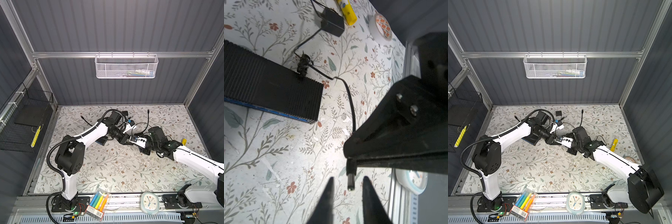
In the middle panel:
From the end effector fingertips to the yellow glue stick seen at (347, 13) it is 37 centimeters.
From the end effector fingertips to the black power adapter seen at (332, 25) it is 29 centimeters.
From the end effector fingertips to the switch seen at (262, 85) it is 16 centimeters.
